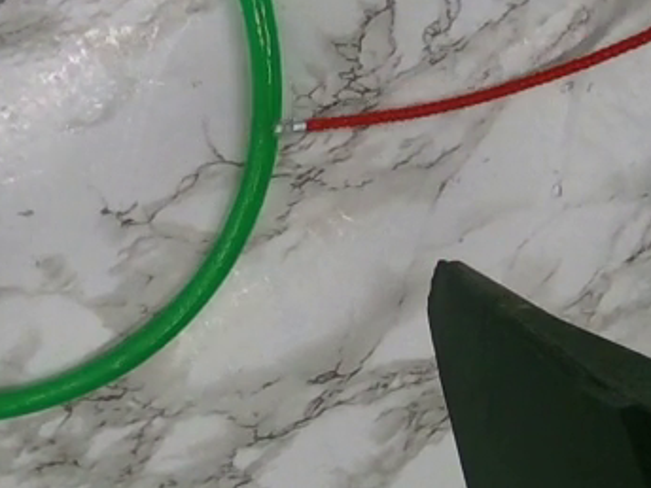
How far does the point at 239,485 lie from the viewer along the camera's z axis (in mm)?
351

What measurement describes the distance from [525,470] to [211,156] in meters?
0.221

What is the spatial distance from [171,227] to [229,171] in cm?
3.5

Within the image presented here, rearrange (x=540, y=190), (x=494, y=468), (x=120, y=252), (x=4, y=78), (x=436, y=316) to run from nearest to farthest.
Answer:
(x=494, y=468) < (x=436, y=316) < (x=4, y=78) < (x=120, y=252) < (x=540, y=190)

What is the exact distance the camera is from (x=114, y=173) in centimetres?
30.1

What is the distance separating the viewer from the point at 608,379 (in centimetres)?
9.2

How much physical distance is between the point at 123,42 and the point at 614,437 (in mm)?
253

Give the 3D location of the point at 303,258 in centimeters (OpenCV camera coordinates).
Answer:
(-1.0, 0.6, 32.4)

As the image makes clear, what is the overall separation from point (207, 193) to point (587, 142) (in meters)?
0.164

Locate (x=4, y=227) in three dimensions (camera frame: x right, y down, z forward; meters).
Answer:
(-0.136, -0.006, 0.300)

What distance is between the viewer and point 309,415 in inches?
13.62

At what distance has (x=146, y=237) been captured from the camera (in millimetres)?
311

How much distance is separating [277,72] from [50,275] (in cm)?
13.0

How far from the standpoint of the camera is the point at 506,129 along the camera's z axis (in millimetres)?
322

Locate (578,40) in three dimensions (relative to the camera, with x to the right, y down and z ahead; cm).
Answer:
(10.4, -8.5, 31.5)

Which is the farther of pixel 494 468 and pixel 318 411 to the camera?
pixel 318 411

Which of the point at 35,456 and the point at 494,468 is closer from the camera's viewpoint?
the point at 494,468

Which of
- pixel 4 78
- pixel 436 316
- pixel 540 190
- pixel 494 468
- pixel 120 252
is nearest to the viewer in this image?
pixel 494 468

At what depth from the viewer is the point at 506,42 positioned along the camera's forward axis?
31.1 cm

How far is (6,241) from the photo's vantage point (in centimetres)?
30.2

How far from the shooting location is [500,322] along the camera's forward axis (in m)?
0.116

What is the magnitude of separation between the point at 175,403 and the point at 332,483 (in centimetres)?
8.4
